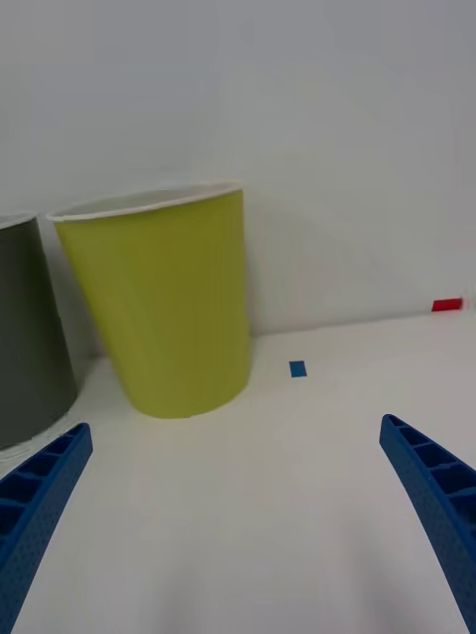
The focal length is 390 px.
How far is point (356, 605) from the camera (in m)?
0.237
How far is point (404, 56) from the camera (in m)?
0.435
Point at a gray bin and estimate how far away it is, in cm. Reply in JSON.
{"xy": [37, 379], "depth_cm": 42.4}
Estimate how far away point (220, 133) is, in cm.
46.1
